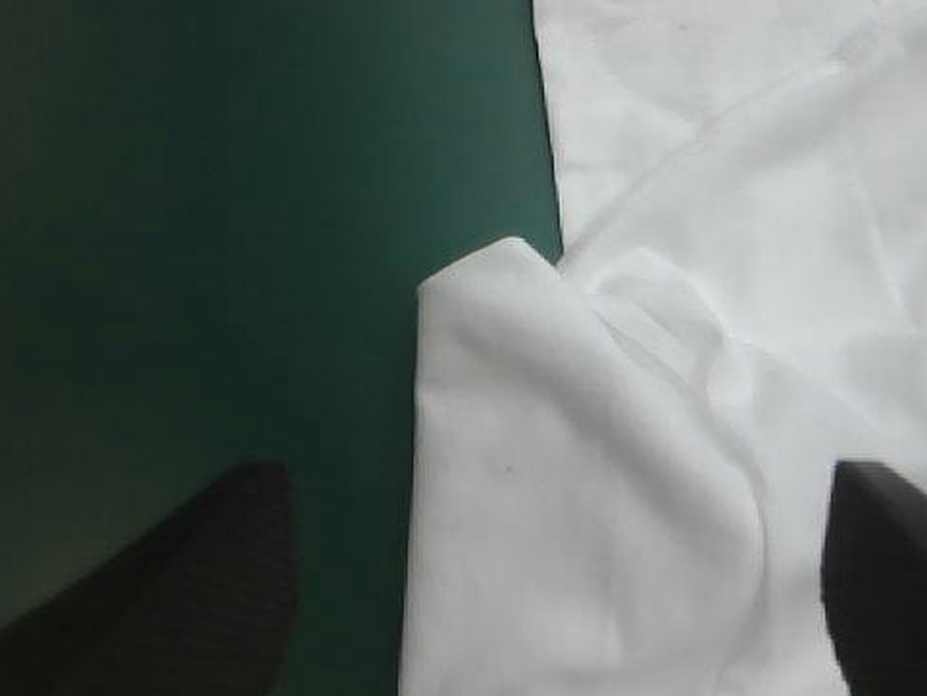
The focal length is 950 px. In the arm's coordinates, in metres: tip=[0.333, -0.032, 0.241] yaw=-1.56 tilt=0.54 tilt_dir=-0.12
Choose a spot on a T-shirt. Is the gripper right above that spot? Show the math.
T-shirt: pixel (585, 498)
Going straight down, the gripper lands at: (523, 480)
Error right in the image ≈ 0.018 m
Error up in the image ≈ -0.006 m
Image right, in the arm's axes = (cos(yaw), sin(yaw)) = (cos(-1.56), sin(-1.56)) = (0.011, -1.000)
Image up, in the arm's axes = (-sin(yaw), cos(yaw)) = (1.000, 0.011)
Move = error right · image right + error up · image up = 0.018 · (0.011, -1.000) + (-0.006) · (1.000, 0.011) = (-0.006, -0.018) m
New position = tip + move = (0.333, -0.032) + (-0.006, -0.018) = (0.327, -0.050) m
Distance to move = √((-0.006)² + (-0.018)²) = 0.019 m
Lined up (within 0.02 m)? 0.019 < 0.02, so yes
